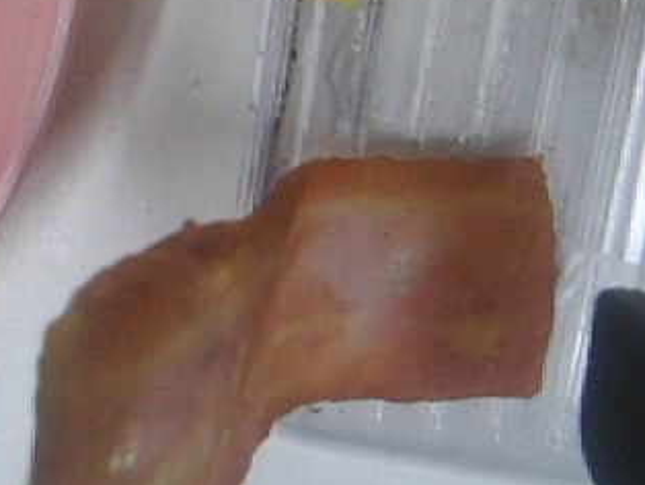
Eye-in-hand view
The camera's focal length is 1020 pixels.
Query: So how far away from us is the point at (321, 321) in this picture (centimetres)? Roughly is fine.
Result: 17
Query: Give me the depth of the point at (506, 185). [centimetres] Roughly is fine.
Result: 19
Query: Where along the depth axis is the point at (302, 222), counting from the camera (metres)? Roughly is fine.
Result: 0.17
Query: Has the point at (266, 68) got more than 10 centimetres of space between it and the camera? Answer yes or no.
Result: yes
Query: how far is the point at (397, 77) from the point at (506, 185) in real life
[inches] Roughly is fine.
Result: 1
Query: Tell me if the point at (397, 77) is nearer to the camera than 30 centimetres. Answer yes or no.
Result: yes
